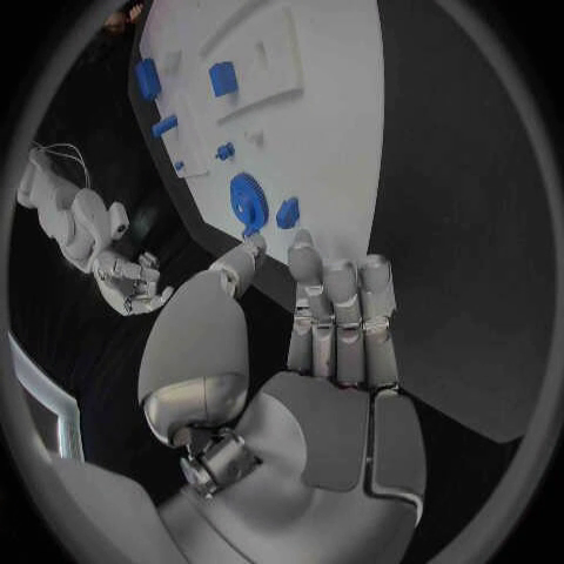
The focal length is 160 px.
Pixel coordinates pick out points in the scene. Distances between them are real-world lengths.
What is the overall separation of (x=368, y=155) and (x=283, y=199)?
93 mm

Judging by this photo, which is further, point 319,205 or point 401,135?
point 319,205

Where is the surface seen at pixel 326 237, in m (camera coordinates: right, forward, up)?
(0.042, 0.158, 0.036)

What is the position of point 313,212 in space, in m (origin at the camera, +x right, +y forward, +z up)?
(0.027, 0.148, 0.054)

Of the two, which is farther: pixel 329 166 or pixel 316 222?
pixel 316 222

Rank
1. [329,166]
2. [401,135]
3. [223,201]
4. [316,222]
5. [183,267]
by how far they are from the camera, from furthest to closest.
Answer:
[183,267] → [223,201] → [316,222] → [329,166] → [401,135]

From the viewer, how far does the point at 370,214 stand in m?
0.11

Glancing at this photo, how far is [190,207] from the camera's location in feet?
1.38

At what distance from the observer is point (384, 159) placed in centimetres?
8.4

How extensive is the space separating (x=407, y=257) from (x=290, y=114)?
0.13m

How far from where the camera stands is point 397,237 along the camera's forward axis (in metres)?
0.11

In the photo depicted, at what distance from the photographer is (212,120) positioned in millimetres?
140

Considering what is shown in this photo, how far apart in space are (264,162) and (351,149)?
0.286 ft

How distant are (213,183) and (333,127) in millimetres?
214

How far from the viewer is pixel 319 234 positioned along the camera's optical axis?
16.1 centimetres

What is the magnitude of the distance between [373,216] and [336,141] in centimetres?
5.5

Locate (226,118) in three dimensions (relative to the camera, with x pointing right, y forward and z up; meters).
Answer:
(-0.063, 0.131, 0.140)

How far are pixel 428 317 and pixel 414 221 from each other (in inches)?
3.55

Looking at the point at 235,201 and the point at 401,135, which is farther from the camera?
the point at 235,201

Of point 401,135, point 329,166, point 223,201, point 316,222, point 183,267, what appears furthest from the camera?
point 183,267

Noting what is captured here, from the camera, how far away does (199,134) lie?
0.550 feet

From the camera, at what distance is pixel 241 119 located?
0.12m

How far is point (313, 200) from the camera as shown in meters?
0.14
